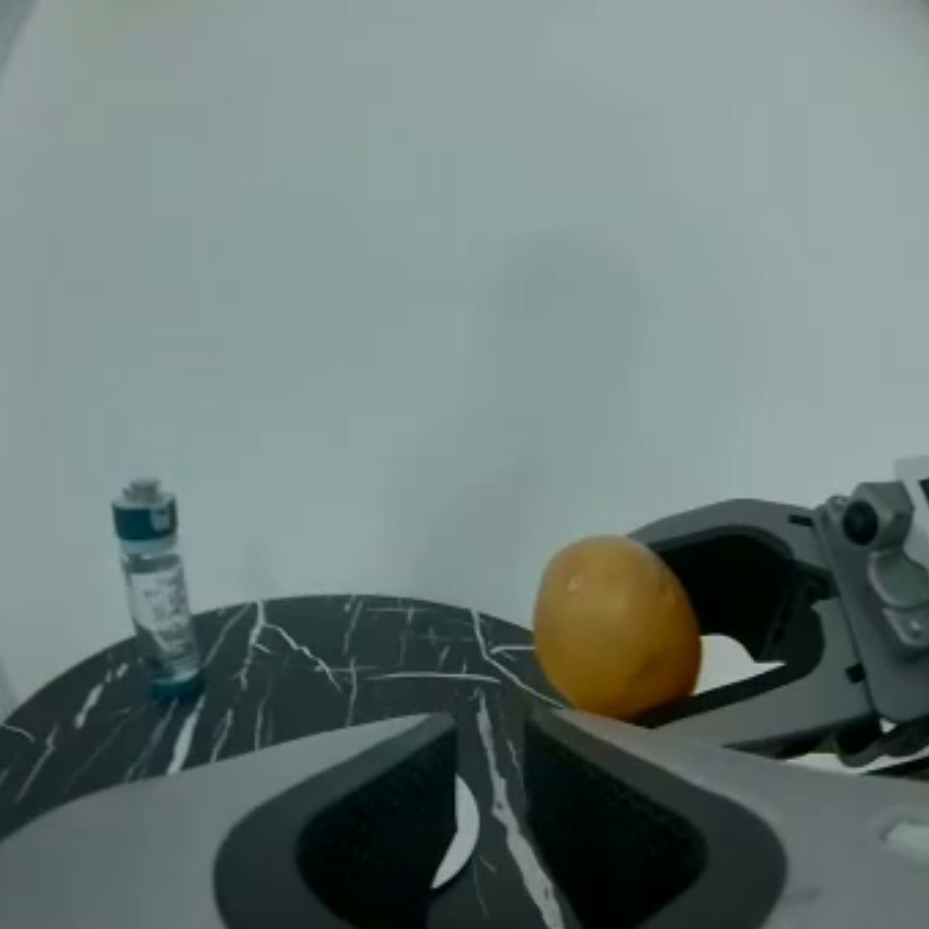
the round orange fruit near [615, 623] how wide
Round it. 6cm
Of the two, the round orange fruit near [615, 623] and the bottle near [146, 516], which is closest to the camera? the round orange fruit
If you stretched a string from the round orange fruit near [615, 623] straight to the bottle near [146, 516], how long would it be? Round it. 46cm
